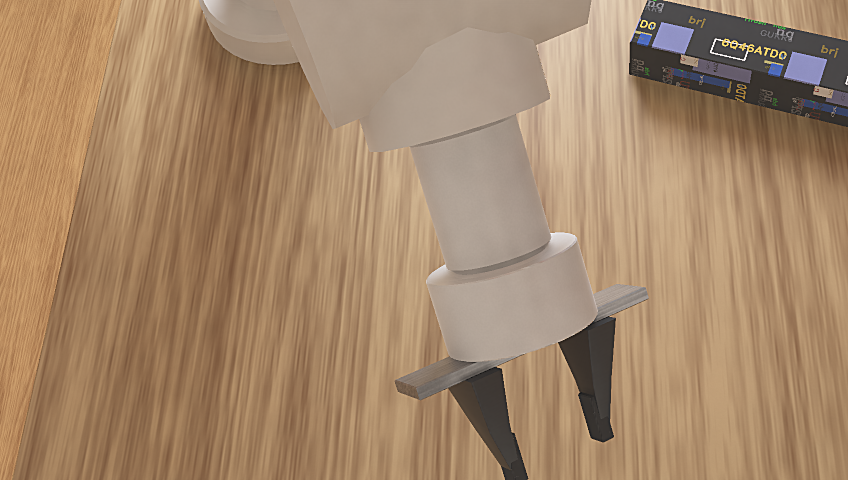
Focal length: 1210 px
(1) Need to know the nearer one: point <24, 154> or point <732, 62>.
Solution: Point <732, 62>
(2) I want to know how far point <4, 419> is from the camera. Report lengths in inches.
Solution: 72.4 inches
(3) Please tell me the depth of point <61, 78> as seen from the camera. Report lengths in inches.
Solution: 85.5 inches
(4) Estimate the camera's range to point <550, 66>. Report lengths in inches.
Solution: 36.3 inches
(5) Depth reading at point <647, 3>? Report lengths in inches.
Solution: 35.1 inches
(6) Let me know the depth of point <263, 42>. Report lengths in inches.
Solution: 36.7 inches
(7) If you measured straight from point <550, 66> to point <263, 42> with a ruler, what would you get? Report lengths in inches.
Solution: 8.7 inches
